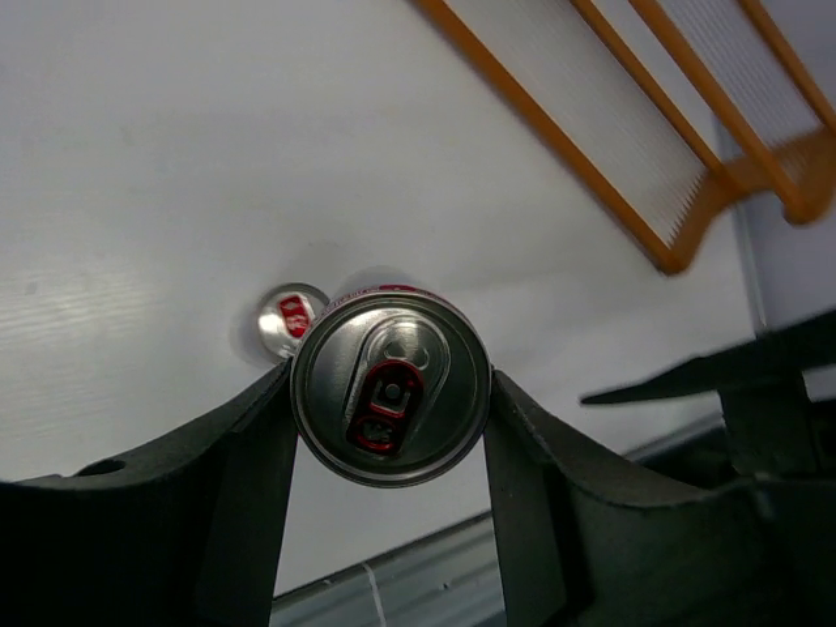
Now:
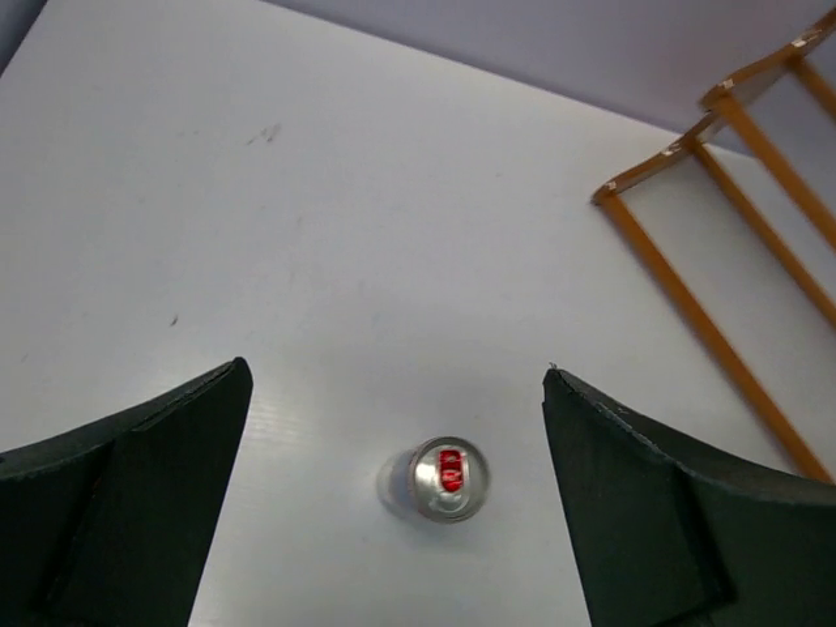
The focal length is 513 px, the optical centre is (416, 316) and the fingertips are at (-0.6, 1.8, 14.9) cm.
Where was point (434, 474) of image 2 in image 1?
[279, 324]
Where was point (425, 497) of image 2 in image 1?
[274, 347]
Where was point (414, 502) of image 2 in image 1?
[265, 354]
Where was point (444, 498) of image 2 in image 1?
[295, 344]
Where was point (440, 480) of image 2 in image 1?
[287, 328]
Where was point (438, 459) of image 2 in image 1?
[279, 309]
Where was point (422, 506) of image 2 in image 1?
[273, 356]
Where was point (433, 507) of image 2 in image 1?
[284, 354]
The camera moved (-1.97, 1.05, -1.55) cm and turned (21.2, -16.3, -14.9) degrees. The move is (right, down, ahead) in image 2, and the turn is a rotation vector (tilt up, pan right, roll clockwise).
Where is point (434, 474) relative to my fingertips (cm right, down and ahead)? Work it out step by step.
Same point in image 1: (279, 324)
Lens distortion: small
With the camera's turn undone = (279, 324) rotated by (-21.2, 16.3, 14.9) degrees = (401, 501)
Disparity in x = 401 - 434 = -33 px
Pixels from centre = 401 - 416 = -15 px
Depth = (focal length · move right - pixels from centre · move ahead) / disparity = (513 · (-1.97) - (-15) · (-1.55)) / (-33) = (-1010.61 - 23.25) / (-33) = -1033.86 / (-33) = 31.3 cm
Right of the camera = (x - centre x) · depth / focal length = (434 - 416) · 31.3 / 513 = 1.1 cm
Down from the camera = (y - centre y) · depth / focal length = (474 - 316) · 31.3 / 513 = 9.6 cm
Offset = (right, down, depth) - fingertips = (1.1, 9.6, 31.3) - (-0.6, 1.8, 14.9) = (1.7, 7.8, 16.4) cm
Between the fingers? no
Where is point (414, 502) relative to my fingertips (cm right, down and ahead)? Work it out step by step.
Same point in image 1: (265, 354)
Lens distortion: small
With the camera's turn undone = (265, 354) rotated by (-21.2, 16.3, 14.9) degrees = (378, 528)
Disparity in x = 378 - 414 = -36 px
Pixels from centre = 378 - 416 = -38 px
Depth = (focal length · move right - pixels from centre · move ahead) / disparity = (513 · (-1.97) - (-38) · (-1.55)) / (-36) = (-1010.61 - 58.9) / (-36) = -1069.51 / (-36) = 29.7 cm
Right of the camera = (x - centre x) · depth / focal length = (414 - 416) · 29.7 / 513 = -0.1 cm
Down from the camera = (y - centre y) · depth / focal length = (502 - 316) · 29.7 / 513 = 10.8 cm
Offset = (right, down, depth) - fingertips = (-0.1, 10.8, 29.7) - (-0.6, 1.8, 14.9) = (0.5, 9.0, 14.8) cm
Between the fingers? no
